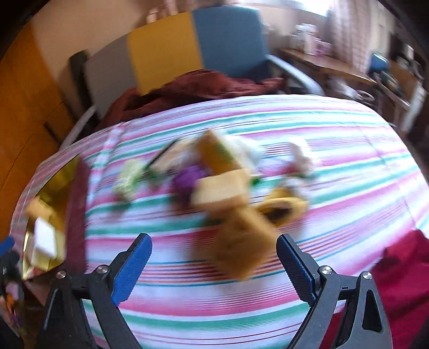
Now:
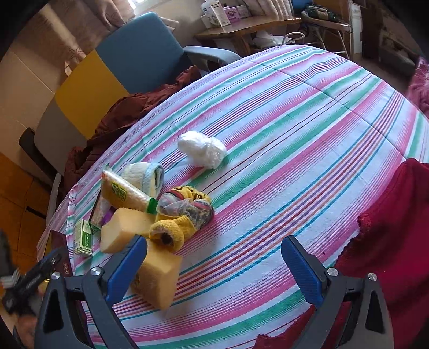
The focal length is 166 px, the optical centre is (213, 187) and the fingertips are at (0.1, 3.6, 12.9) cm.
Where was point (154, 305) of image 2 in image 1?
[233, 276]
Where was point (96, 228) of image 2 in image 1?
[152, 174]
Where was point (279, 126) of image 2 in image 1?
[351, 169]
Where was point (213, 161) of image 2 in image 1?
[307, 171]
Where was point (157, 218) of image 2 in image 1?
[276, 194]
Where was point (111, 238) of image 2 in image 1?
[220, 195]
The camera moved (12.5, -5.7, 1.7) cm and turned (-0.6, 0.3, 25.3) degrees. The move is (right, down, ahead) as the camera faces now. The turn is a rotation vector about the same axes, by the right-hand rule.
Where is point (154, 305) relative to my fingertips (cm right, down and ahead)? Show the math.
In image 1: (233, 276)
Lens distortion: too large to triangulate
Depth by eye ≈ 13.7 cm
Right of the camera ≈ -6.4 cm
Down from the camera ≈ 12.7 cm
From the fingertips = (right, down, depth) − fingertips = (-6.4, 12.7, 13.7) − (0.1, 3.6, 12.9) = (-6.5, 9.1, 0.8) cm
Would closing now pinch that exact spot? no
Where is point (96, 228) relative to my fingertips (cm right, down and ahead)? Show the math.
In image 1: (152, 174)
Lens distortion: too large to triangulate
Depth by eye ≈ 25.8 cm
Right of the camera ≈ -23.1 cm
Down from the camera ≈ 7.9 cm
From the fingertips = (right, down, depth) − fingertips = (-23.1, 7.9, 25.8) − (0.1, 3.6, 12.9) = (-23.2, 4.3, 12.9) cm
Would closing now pinch that exact spot? no
